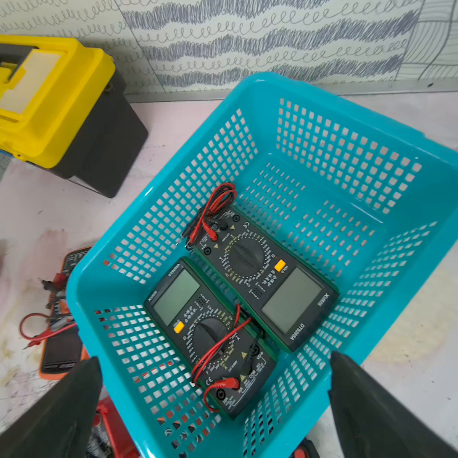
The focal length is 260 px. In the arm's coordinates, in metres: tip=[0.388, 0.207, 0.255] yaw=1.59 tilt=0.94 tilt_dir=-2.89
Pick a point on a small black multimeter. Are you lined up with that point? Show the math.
Small black multimeter: at (289, 298)
Spot straight below the gripper: (268, 360)
Error right in the picture ≈ 0.027 m
Error up in the picture ≈ 0.059 m
Picture right, in the arm's axes = (cos(yaw), sin(yaw)) = (cos(1.59), sin(1.59)) = (-0.019, 1.000)
Picture up, in the arm's axes = (-sin(yaw), cos(yaw)) = (-1.000, -0.019)
Move = error right * picture right + error up * picture up = 0.027 * (-0.019, 1.000) + 0.059 * (-1.000, -0.019) = (-0.060, 0.026) m
New position = tip + move = (0.388, 0.207) + (-0.060, 0.026) = (0.328, 0.233) m
Length of the move = sqrt((-0.060)^2 + 0.026^2) = 0.065 m
Lined up (within 0.02 m)? 0.065 >= 0.02, so no
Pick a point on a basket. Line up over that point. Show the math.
Basket: at (368, 197)
Spot straight below the gripper: (268, 360)
Error right in the picture ≈ 0.130 m
Error up in the picture ≈ 0.166 m
Picture right, in the arm's axes = (cos(yaw), sin(yaw)) = (cos(1.59), sin(1.59)) = (-0.019, 1.000)
Picture up, in the arm's axes = (-sin(yaw), cos(yaw)) = (-1.000, -0.019)
Move = error right * picture right + error up * picture up = 0.130 * (-0.019, 1.000) + 0.166 * (-1.000, -0.019) = (-0.168, 0.127) m
New position = tip + move = (0.388, 0.207) + (-0.168, 0.127) = (0.220, 0.334) m
Length of the move = sqrt((-0.168)^2 + 0.127^2) = 0.211 m
Lined up to begin with (within 0.02 m)? 0.211 >= 0.02, so no
